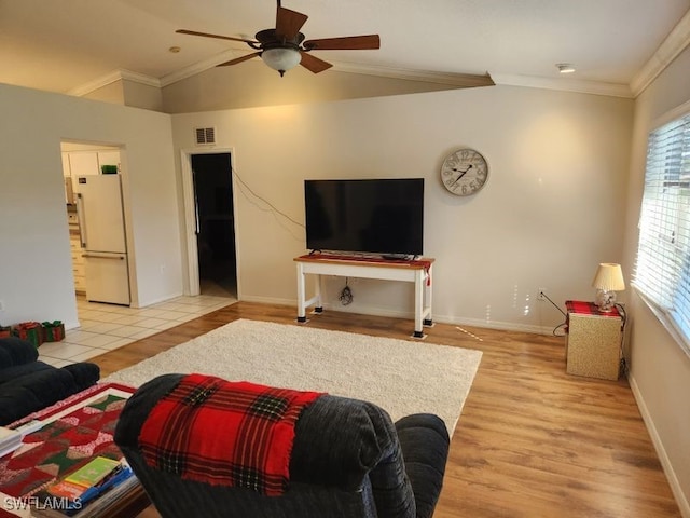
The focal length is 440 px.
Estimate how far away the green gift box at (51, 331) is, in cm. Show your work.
Edges: (41, 328), (64, 328)
Real size ≈ 23.0 cm
Apparent size = 64 - 41 = 23 px
Distance = focal length · real size / apparent size = 440 · 23.0 / 23 = 440.0 cm
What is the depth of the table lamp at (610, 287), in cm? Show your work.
Edges: (609, 263), (609, 311)
Real size ≈ 38.1 cm
Apparent size = 311 - 263 = 48 px
Distance = focal length · real size / apparent size = 440 · 38.1 / 48 = 349.2 cm
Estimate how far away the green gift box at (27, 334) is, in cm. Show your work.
Edges: (14, 333), (42, 333)
Real size ≈ 26.8 cm
Apparent size = 42 - 14 = 28 px
Distance = focal length · real size / apparent size = 440 · 26.8 / 28 = 421.1 cm
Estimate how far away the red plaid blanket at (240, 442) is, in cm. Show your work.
Edges: (145, 418), (293, 444)
Real size ≈ 32.6 cm
Apparent size = √((293 - 145)² + (444 - 418)²) = 150 px
Distance = focal length · real size / apparent size = 440 · 32.6 / 150 = 95.6 cm
